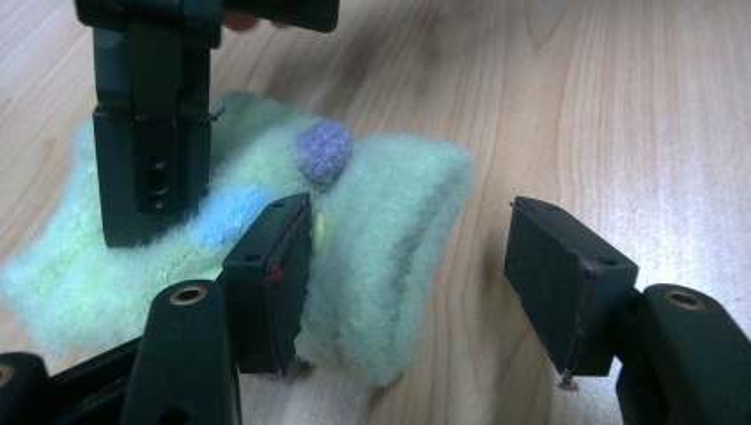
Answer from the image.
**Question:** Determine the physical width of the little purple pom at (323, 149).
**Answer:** 1.4 cm

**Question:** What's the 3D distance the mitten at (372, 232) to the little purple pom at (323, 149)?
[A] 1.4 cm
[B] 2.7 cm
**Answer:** B

